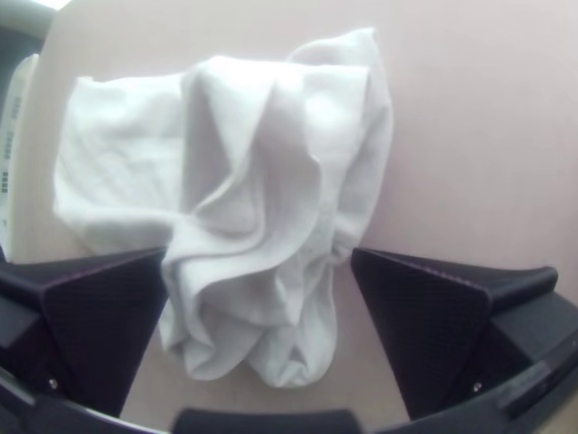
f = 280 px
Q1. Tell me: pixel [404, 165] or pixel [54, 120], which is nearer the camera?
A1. pixel [404, 165]

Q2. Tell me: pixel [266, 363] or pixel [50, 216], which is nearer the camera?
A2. pixel [266, 363]

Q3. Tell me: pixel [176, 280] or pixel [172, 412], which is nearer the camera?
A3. pixel [176, 280]

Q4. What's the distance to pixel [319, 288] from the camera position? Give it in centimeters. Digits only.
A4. 14.4

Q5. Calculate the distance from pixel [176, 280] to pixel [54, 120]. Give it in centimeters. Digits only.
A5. 39.9

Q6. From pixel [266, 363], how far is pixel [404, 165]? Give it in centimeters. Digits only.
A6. 12.1

